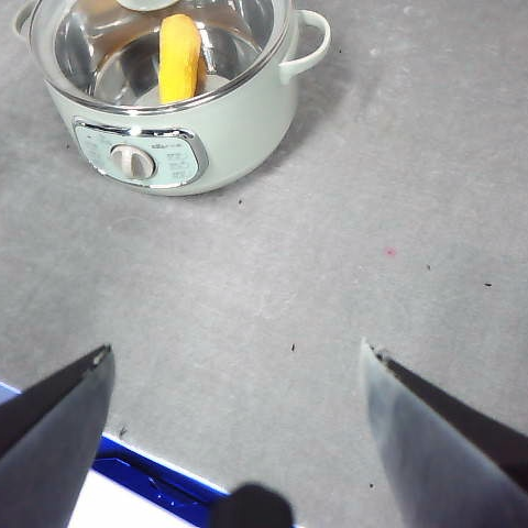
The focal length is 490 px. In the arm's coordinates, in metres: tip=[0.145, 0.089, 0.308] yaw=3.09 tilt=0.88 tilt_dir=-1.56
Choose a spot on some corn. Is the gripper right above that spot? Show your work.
Corn: pixel (178, 56)
Where the gripper would land: (269, 478)
Error right in the picture: about -0.084 m
Error up in the picture: about 0.377 m
Picture right, in the arm's axes = (cos(yaw), sin(yaw)) = (cos(3.09), sin(3.09)) = (-0.999, 0.052)
Picture up, in the arm's axes = (-sin(yaw), cos(yaw)) = (-0.052, -0.999)
Move = error right * picture right + error up * picture up = -0.084 * (-0.999, 0.052) + 0.377 * (-0.052, -0.999) = (0.064, -0.381) m
Goal = tip + move = (0.145, 0.089) + (0.064, -0.381) = (0.209, -0.292) m
Distance to move = sqrt(0.064^2 + (-0.381)^2) = 0.386 m
Lined up (within 0.02 m)? 0.386 >= 0.02, so no
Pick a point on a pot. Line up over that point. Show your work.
Pot: pixel (172, 122)
Where the gripper would land: (269, 478)
Error right in the picture: about -0.074 m
Error up in the picture: about 0.258 m
Picture right, in the arm's axes = (cos(yaw), sin(yaw)) = (cos(3.09), sin(3.09)) = (-0.999, 0.052)
Picture up, in the arm's axes = (-sin(yaw), cos(yaw)) = (-0.052, -0.999)
Move = error right * picture right + error up * picture up = -0.074 * (-0.999, 0.052) + 0.258 * (-0.052, -0.999) = (0.061, -0.262) m
Goal = tip + move = (0.145, 0.089) + (0.061, -0.262) = (0.206, -0.173) m
Distance to move = sqrt(0.061^2 + (-0.262)^2) = 0.269 m
Lined up before the move (within 0.02 m)? 0.269 >= 0.02, so no
